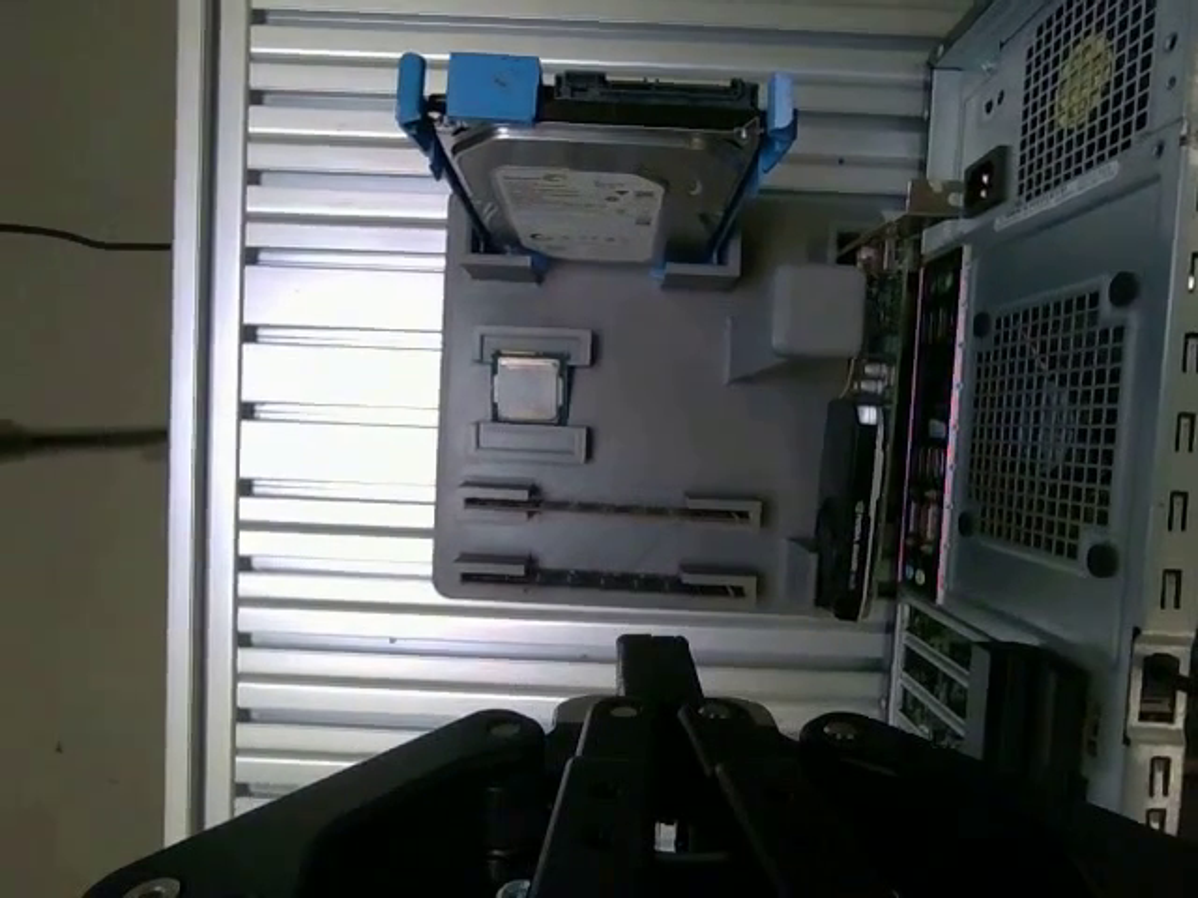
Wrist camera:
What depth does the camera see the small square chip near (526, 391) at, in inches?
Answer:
14.2 inches
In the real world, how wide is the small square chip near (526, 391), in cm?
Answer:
3.6 centimeters
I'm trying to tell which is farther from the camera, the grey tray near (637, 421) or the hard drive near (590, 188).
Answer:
The grey tray
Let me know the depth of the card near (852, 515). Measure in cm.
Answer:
30.0 centimeters
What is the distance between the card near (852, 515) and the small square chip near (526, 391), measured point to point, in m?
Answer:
0.160 meters
